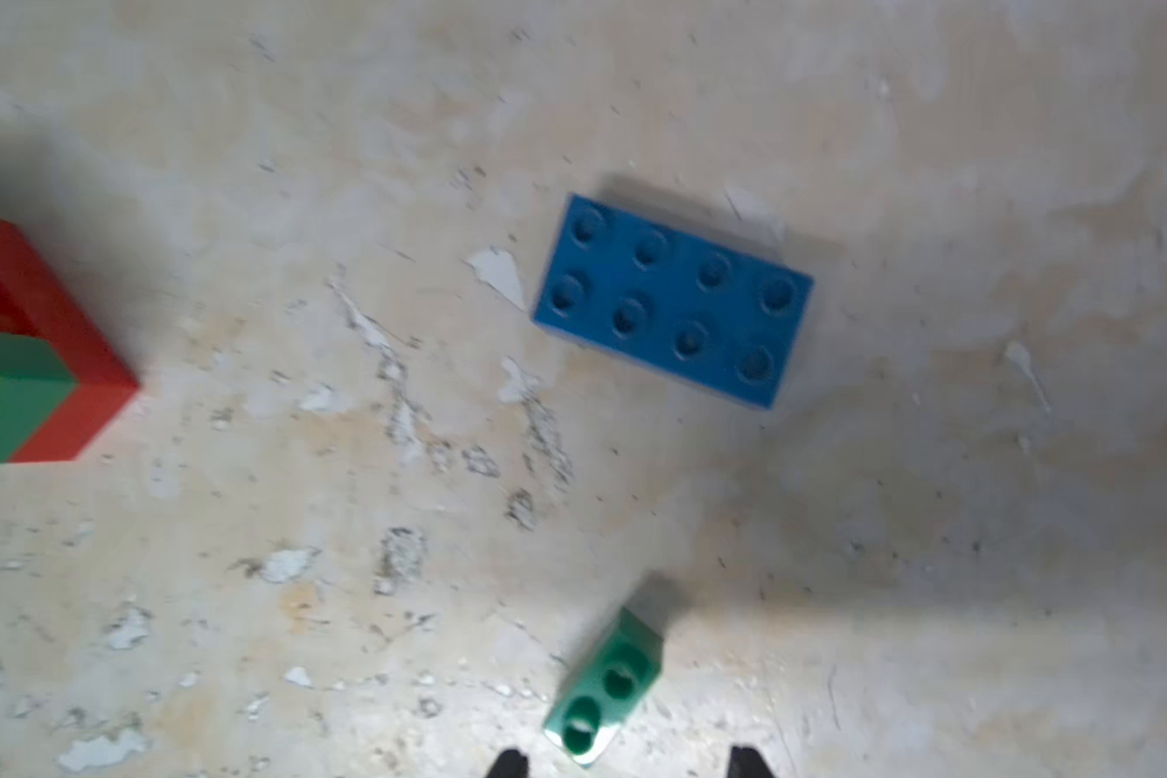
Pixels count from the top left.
Q1. Tell me the distance between the camera and the loose blue brick located at x=670, y=297. Use a full sentence.
A1. Relative to the camera, the loose blue brick located at x=670, y=297 sits at a depth of 0.141 metres.

Q2. Tell me the distance between the camera and the small dark-green brick located at x=601, y=686. Use a full sentence.
A2. Relative to the camera, the small dark-green brick located at x=601, y=686 sits at a depth of 0.142 metres.

Q3. How long is the loose blue brick located at x=670, y=297 at its longest point? Use a full sentence.
A3. At full length, the loose blue brick located at x=670, y=297 measures close to 0.062 metres.

